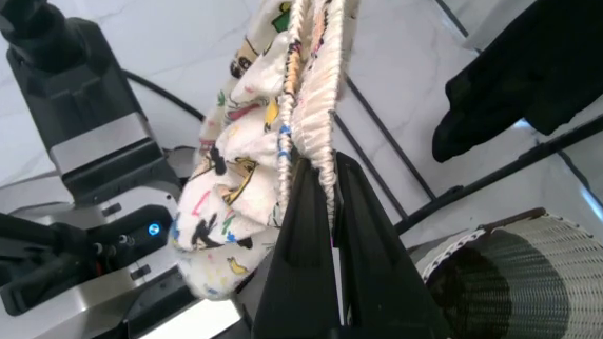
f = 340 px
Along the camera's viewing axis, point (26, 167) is 92.5 cm out.
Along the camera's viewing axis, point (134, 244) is 50.0 cm out.
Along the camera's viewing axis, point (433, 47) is 149.9 cm out.
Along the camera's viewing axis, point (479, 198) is 125.1 cm out.
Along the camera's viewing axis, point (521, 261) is 89.8 cm out.
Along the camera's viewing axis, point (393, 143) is 125.9 cm out.
